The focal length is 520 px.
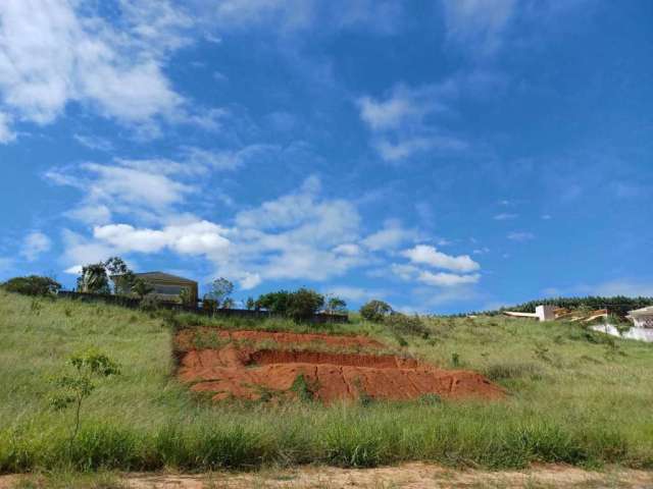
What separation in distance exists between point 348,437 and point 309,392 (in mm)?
9620

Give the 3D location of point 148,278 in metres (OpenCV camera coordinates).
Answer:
(-16.15, 3.10, 47.12)

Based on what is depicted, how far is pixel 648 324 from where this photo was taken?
5072cm

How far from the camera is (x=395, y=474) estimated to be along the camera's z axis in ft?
21.0

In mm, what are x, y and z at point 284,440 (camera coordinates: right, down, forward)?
(-566, 2626, 6945)

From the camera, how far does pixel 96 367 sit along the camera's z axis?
694cm

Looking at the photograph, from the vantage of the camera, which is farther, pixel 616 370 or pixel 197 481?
pixel 616 370

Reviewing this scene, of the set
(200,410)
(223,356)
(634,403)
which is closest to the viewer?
(200,410)

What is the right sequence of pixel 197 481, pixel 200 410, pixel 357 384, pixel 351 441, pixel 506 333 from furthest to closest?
pixel 506 333 > pixel 357 384 > pixel 200 410 > pixel 351 441 > pixel 197 481

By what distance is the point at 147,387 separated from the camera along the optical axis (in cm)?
1337

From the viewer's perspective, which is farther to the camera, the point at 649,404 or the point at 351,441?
the point at 649,404

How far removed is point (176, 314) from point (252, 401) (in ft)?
57.4

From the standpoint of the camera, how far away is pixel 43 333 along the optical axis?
21281 millimetres

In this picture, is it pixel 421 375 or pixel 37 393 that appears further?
pixel 421 375

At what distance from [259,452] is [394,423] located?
2.46 meters

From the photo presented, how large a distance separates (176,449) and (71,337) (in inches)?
694

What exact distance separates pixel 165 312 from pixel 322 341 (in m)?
9.48

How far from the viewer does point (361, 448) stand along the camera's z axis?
274 inches

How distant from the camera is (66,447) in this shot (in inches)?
232

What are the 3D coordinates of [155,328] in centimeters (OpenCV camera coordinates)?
(-884, 435, 2686)

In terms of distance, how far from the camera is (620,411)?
12234 mm

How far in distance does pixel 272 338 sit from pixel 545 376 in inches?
521

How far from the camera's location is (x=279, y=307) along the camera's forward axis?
113ft
